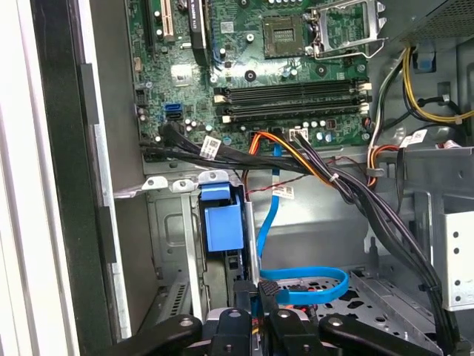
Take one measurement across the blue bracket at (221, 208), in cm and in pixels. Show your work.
Real size ≈ 4.0 cm
Endpoints: (219, 183), (226, 250)
Apparent size = sqrt((226 - 219)^2 + (250 - 183)^2) = 67 px
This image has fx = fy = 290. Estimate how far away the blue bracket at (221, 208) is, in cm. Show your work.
Depth = focal length * real size / apparent size = 290 * 4.0 / 67 = 17.3 cm
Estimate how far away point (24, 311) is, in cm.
15.5
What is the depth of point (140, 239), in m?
0.279
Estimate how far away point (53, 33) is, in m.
0.147
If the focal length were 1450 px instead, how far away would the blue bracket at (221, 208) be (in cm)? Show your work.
Depth = focal length * real size / apparent size = 1450 * 4.0 / 67 = 86.6 cm
